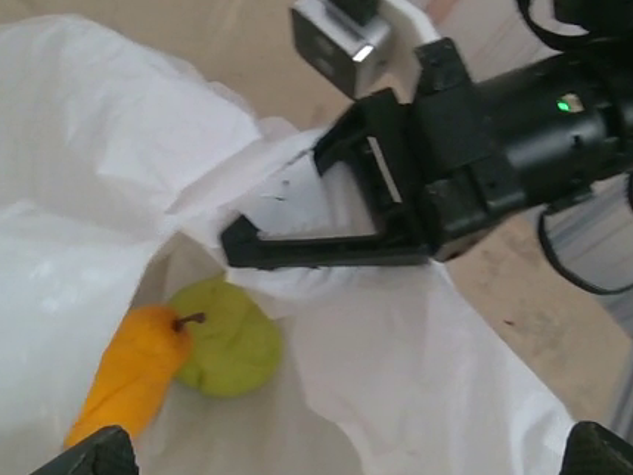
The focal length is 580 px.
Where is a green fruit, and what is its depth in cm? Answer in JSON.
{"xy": [236, 345], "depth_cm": 31.0}
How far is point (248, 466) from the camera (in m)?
0.331
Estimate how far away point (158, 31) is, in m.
0.491
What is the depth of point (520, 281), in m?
0.572
